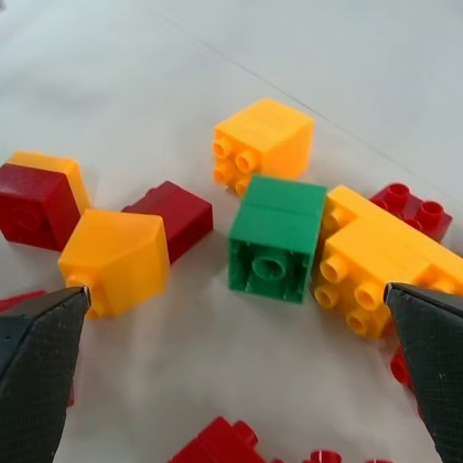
What gripper opening do I need for the green block at x=275, y=230? (in inches) Just the number.

1.2

Actual length of the green block at x=275, y=230, please. (in inches) Just the number.

1.8

How far is the green block at x=275, y=230 from where the picture was taken? (in inches) Just the number.

6.1

